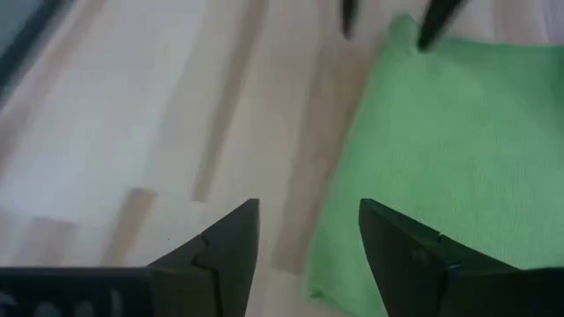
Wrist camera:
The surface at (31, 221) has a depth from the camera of 14.8 cm.
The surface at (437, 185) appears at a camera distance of 16.6 cm.
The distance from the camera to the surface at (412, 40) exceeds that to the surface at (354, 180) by 4.4 cm.
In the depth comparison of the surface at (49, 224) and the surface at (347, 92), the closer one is the surface at (49, 224).
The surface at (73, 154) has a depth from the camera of 16.3 cm.
